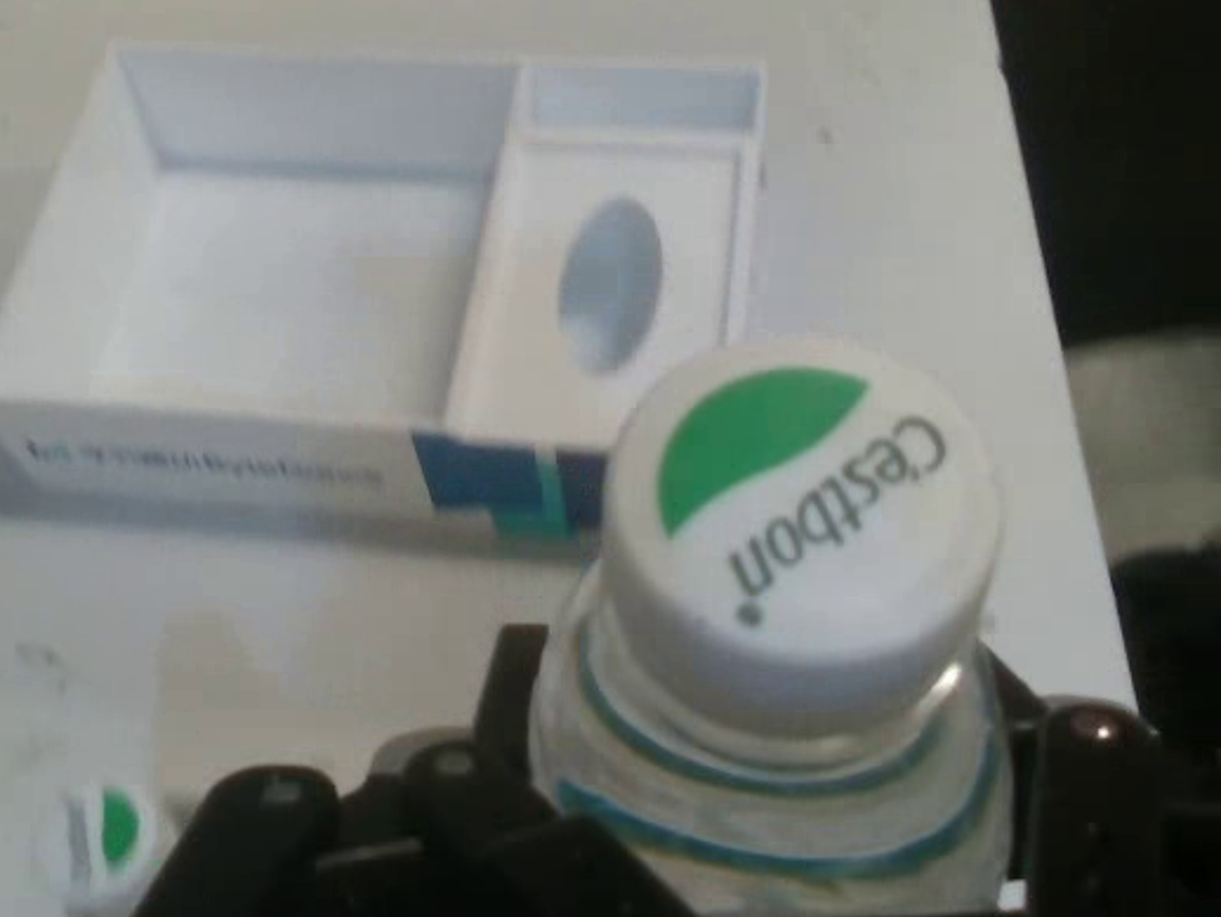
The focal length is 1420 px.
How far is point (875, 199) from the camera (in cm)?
66.0
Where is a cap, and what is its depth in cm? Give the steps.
Position in the image: (97, 845)
Opposite edges: (66, 910), (129, 786)
Apparent size = sqrt((129 - 66)^2 + (910 - 786)^2) = 139 px
Actual size ≈ 3.4 cm
Distance = focal length * actual size / apparent size = 1420 * 3.4 / 139 = 34.7 cm
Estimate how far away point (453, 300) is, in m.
0.654
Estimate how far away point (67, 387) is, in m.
0.632
